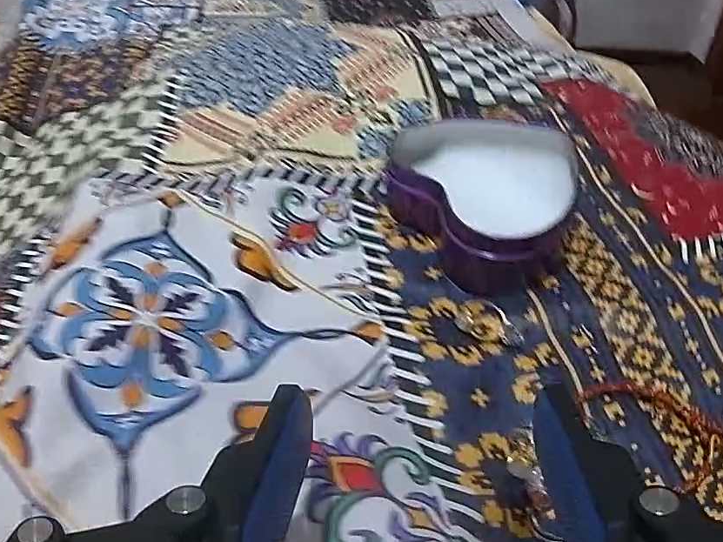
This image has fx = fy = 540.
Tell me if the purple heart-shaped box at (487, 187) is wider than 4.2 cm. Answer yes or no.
Yes
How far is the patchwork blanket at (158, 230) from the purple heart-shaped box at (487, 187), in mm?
Best guess: 158 mm.
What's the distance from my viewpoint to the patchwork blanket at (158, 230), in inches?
That's 8.7 in.
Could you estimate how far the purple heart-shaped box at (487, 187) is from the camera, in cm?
Close to 26.0 cm.
